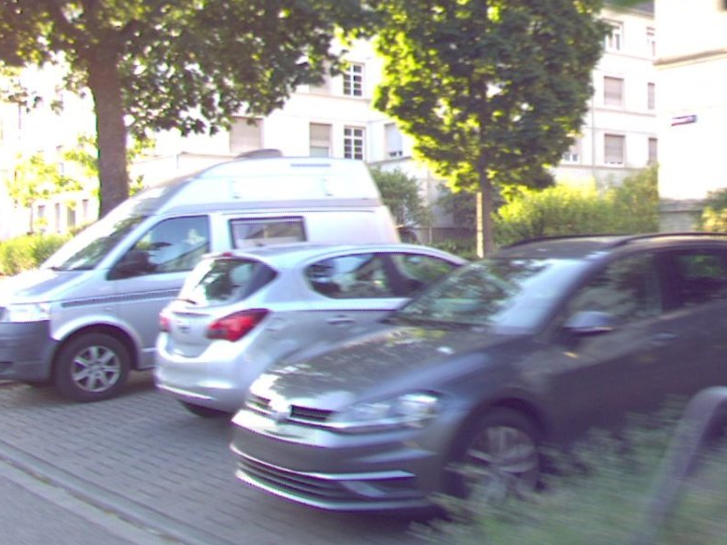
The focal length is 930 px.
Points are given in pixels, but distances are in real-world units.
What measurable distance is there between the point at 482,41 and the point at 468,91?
98 cm

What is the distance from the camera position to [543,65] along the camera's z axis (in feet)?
53.2

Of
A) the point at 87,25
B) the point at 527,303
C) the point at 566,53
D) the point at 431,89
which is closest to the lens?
the point at 527,303

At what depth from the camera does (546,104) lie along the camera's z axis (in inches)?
619

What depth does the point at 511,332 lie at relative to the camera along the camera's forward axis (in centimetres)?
500

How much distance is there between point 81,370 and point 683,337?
6.34 metres

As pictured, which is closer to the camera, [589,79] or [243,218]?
[243,218]

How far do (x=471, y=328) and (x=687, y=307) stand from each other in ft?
4.87

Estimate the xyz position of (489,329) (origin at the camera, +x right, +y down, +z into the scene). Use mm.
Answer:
(701, 309, 5101)

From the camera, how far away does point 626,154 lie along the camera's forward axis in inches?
1902

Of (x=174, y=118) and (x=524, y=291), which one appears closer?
(x=524, y=291)

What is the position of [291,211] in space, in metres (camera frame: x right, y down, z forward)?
(-0.78, -0.70, 11.18)

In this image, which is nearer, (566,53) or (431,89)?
(566,53)

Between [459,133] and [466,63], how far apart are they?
4.60ft

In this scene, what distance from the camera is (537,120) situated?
16.0 m

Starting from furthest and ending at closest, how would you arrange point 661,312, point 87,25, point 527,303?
point 87,25 > point 527,303 > point 661,312

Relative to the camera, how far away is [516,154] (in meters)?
16.3

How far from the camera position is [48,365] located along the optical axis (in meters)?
9.73

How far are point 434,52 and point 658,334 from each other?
1203 centimetres

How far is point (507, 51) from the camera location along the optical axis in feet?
51.2

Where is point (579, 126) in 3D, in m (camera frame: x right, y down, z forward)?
(3.97, -2.61, 16.67)

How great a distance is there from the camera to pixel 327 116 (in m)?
44.4

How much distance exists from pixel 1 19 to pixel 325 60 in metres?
4.83
